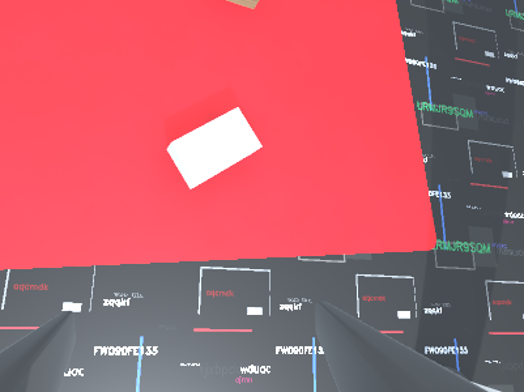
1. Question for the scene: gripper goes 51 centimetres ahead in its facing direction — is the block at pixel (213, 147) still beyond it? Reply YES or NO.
NO
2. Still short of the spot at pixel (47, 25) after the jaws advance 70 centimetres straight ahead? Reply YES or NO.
NO
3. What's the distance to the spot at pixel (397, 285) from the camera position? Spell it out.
forty-eight centimetres
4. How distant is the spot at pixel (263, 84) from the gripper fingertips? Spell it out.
forty centimetres
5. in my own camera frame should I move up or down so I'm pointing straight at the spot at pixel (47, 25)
up
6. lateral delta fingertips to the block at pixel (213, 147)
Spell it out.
right two centimetres
